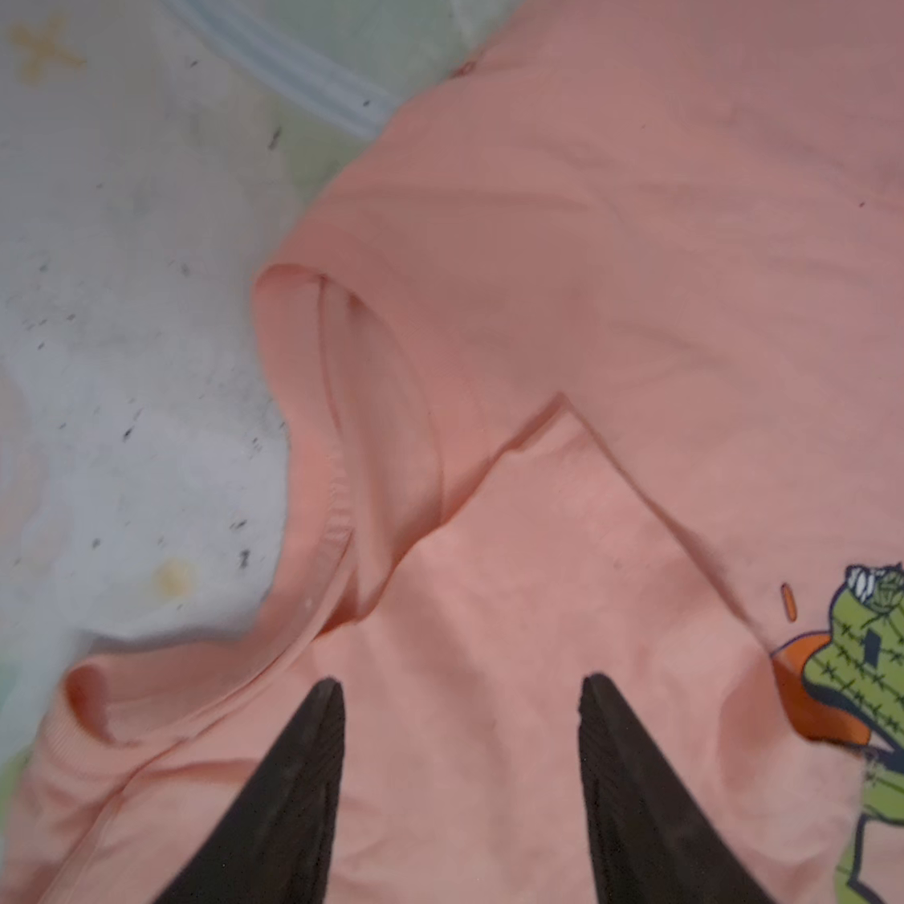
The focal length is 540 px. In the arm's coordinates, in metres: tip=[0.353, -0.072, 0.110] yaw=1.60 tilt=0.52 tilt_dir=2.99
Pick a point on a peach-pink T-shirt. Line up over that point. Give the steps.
Peach-pink T-shirt: pixel (760, 417)
Spot straight below the gripper: (431, 571)
Error right in the image ≈ 0.125 m
Error up in the image ≈ 0.050 m
Image right, in the arm's axes = (cos(yaw), sin(yaw)) = (cos(1.60), sin(1.60)) = (-0.029, 1.000)
Image up, in the arm's axes = (-sin(yaw), cos(yaw)) = (-1.000, -0.029)
Move = error right × image right + error up × image up = 0.125 × (-0.029, 1.000) + 0.050 × (-1.000, -0.029) = (-0.054, 0.124) m
Target = tip + move = (0.353, -0.072) + (-0.054, 0.124) = (0.299, 0.052) m
Length of the move = √((-0.054)² + 0.124²) = 0.135 m
Lined up before the move (within 0.02 m)? 0.135 ≥ 0.02, so no
